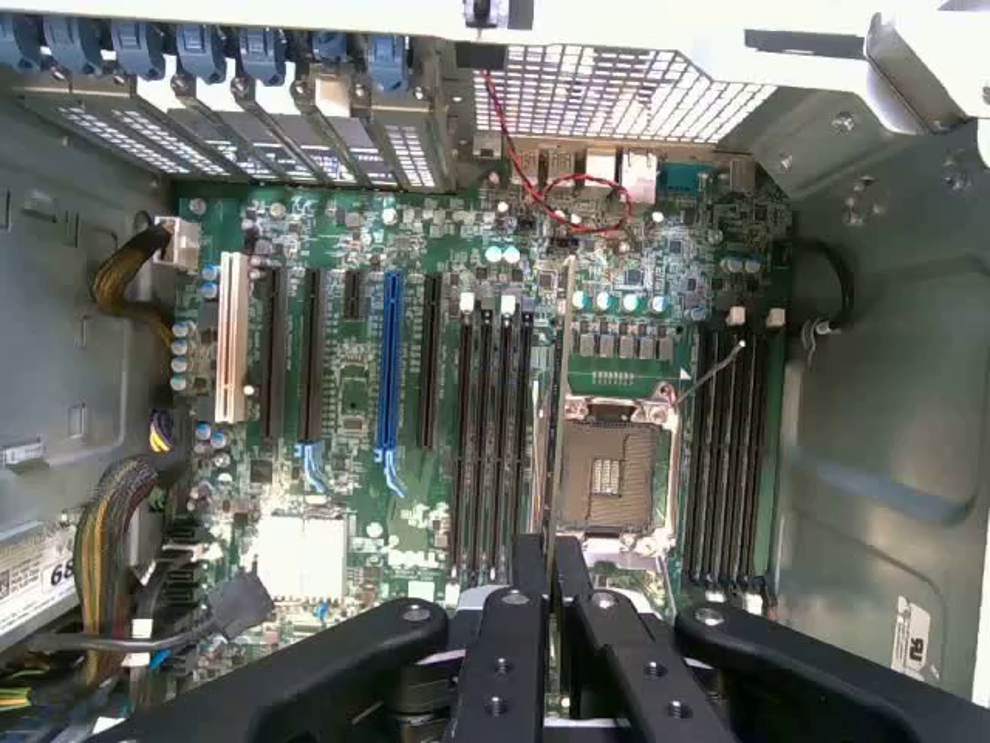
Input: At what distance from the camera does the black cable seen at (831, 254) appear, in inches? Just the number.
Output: 10.7
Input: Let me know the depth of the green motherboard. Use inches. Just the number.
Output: 12.3
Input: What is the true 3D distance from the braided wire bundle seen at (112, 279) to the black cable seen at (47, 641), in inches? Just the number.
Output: 5.8
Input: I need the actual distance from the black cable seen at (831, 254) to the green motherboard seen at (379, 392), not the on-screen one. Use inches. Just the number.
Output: 8.8
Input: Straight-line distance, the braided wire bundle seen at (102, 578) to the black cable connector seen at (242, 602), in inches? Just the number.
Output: 2.1
